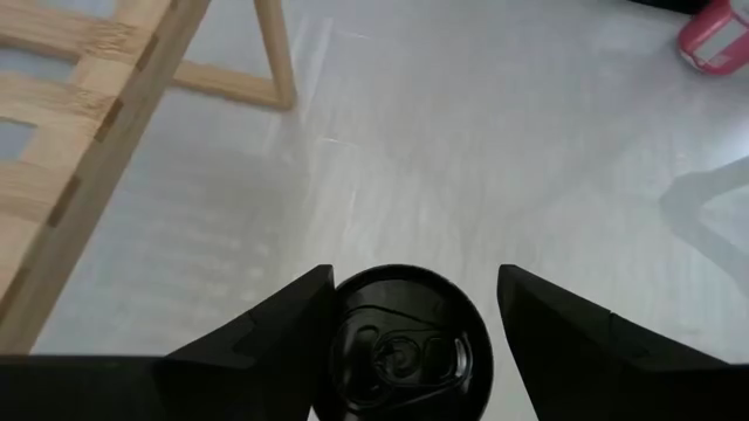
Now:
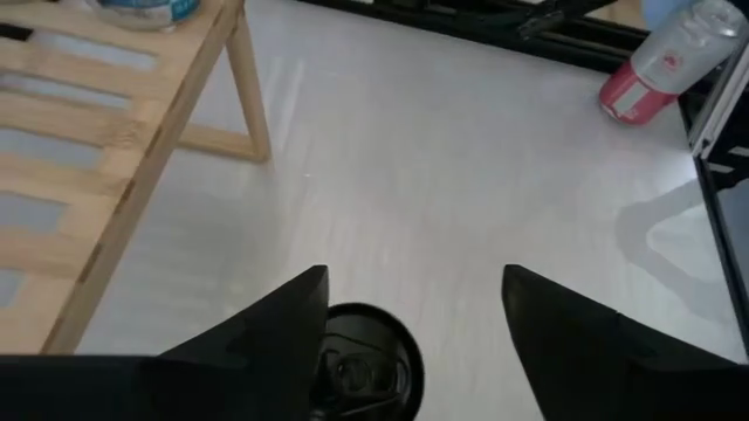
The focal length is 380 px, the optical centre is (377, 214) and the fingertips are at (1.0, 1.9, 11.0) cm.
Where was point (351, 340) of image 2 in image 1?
[391, 312]
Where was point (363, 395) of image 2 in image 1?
[411, 385]
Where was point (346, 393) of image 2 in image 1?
[392, 381]
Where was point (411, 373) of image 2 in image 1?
[472, 353]
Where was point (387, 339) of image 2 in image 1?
[442, 311]
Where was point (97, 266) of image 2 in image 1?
[75, 206]
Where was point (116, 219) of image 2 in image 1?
[98, 147]
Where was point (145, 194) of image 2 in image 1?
[139, 125]
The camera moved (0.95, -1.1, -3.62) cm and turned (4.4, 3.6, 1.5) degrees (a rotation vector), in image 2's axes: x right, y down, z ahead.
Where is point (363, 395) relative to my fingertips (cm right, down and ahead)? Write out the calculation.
Same point in image 1: (411, 385)
Lens distortion: small
Corrected for the turn = (411, 385) rotated by (-4.4, -3.6, -1.5) degrees = (393, 420)
Disparity in x = 393 - 363 = 30 px
Pixels from centre = 393 - 377 = 16 px
Depth = (focal length × move right - pixels from centre × move ahead) / disparity = (380 × 0.95 - 16 × (-3.62)) / 30 = (361 - (-57.92)) / 30 = 418.92 / 30 = 14.0 cm
Right of the camera = (x - centre x) × depth / focal length = (363 - 377) × 14.0 / 380 = -0.5 cm
Down from the camera = (y - centre y) × depth / focal length = (395 - 214) × 14.0 / 380 = 6.7 cm
Offset = (right, down, depth) - fingertips = (-0.5, 6.7, 14.0) - (1.0, 1.9, 11.0) = (-1.5, 4.8, 3.0) cm
Between the fingers? no
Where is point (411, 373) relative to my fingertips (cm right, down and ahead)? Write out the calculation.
Same point in image 1: (472, 353)
Lens distortion: small
Corrected for the turn = (472, 353) rotated by (-4.4, -3.6, -1.5) degrees = (454, 383)
Disparity in x = 454 - 411 = 43 px
Pixels from centre = 454 - 377 = 77 px
Depth = (focal length × move right - pixels from centre × move ahead) / disparity = (380 × 0.95 - 77 × (-3.62)) / 43 = (361 - (-278.74)) / 43 = 639.74 / 43 = 14.9 cm
Right of the camera = (x - centre x) × depth / focal length = (411 - 377) × 14.9 / 380 = 1.3 cm
Down from the camera = (y - centre y) × depth / focal length = (373 - 214) × 14.9 / 380 = 6.2 cm
Offset = (right, down, depth) - fingertips = (1.3, 6.2, 14.9) - (1.0, 1.9, 11.0) = (0.3, 4.3, 3.9) cm
Between the fingers? no
